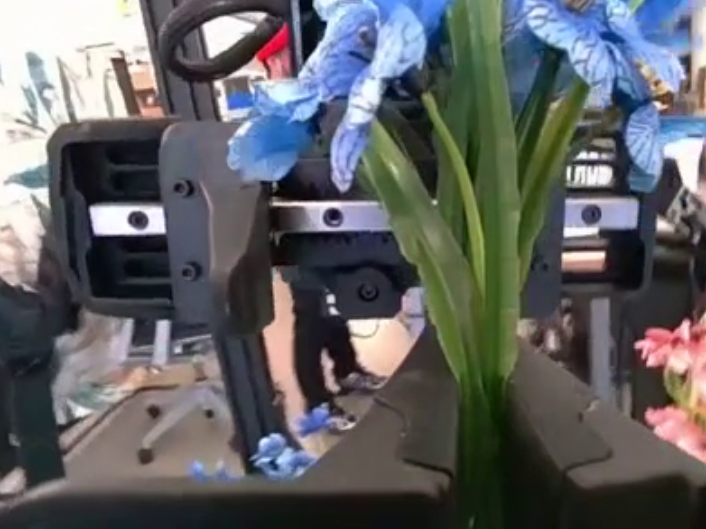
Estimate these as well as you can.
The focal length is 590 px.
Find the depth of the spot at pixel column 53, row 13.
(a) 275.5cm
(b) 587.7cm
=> (a)
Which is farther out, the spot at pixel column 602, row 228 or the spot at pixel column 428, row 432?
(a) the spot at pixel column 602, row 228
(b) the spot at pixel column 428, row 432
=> (a)
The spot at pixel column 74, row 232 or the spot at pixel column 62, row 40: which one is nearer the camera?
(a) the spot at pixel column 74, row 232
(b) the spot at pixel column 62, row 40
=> (a)
